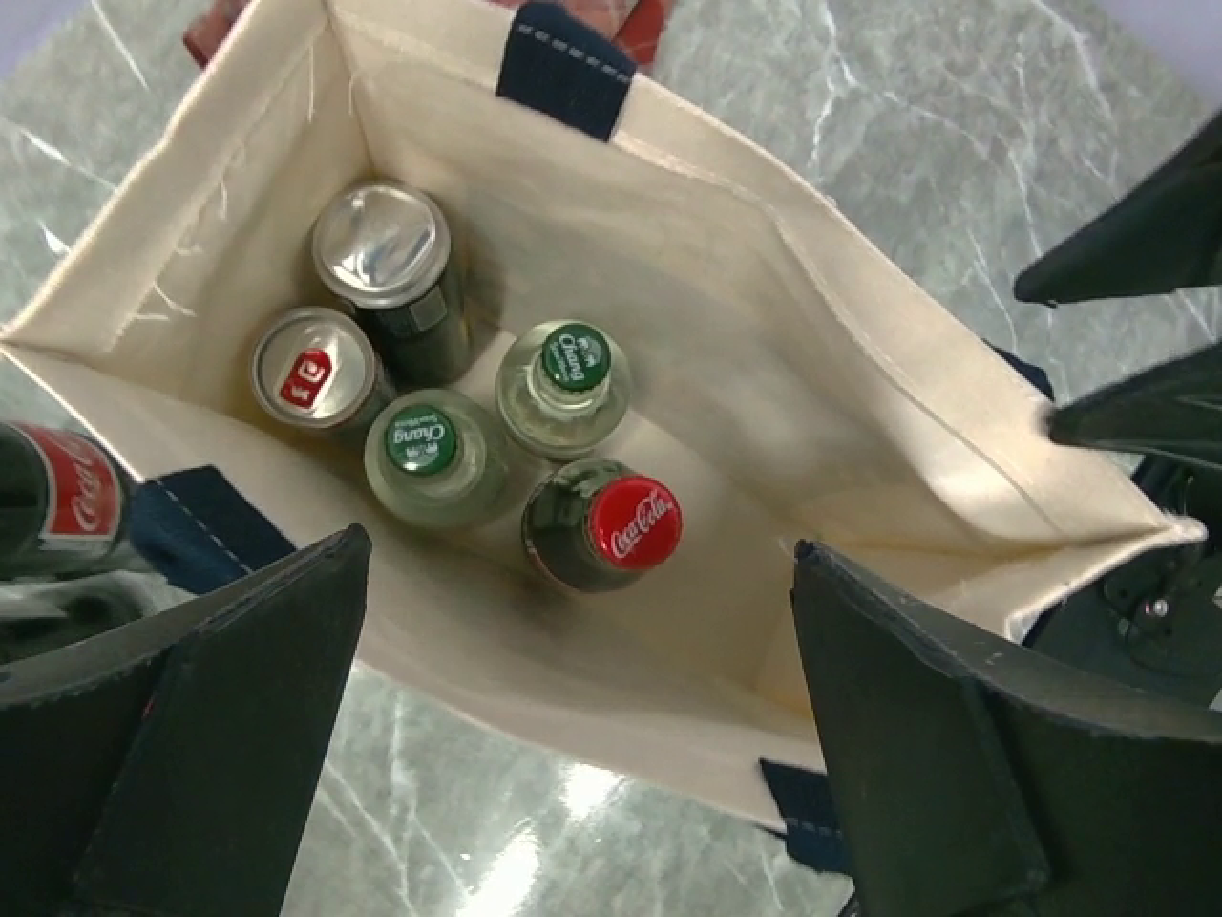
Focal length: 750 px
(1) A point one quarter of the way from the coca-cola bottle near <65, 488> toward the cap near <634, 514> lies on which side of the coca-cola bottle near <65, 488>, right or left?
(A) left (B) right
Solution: B
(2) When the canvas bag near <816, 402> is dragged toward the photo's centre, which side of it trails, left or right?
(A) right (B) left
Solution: A
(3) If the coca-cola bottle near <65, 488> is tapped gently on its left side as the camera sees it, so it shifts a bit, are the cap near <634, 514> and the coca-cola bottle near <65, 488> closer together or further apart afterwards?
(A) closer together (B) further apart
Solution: A
